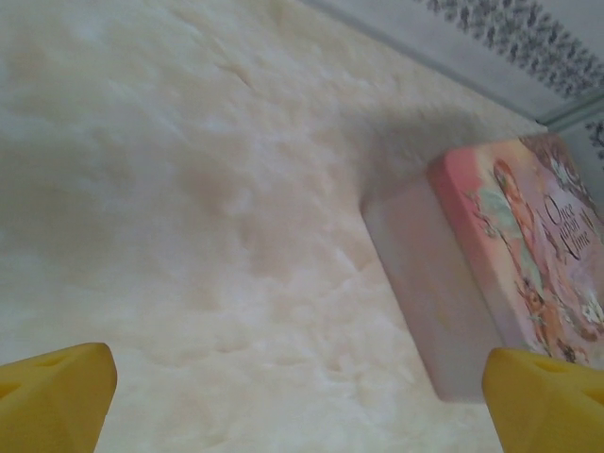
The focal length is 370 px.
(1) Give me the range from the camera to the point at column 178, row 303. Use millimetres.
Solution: It's roughly 199 millimetres from the lens.
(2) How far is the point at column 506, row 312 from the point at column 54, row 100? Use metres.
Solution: 0.285 metres
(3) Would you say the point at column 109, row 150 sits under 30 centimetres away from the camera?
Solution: yes
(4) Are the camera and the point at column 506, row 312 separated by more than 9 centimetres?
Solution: yes
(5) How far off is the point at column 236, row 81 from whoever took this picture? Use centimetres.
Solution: Approximately 27.3 centimetres.
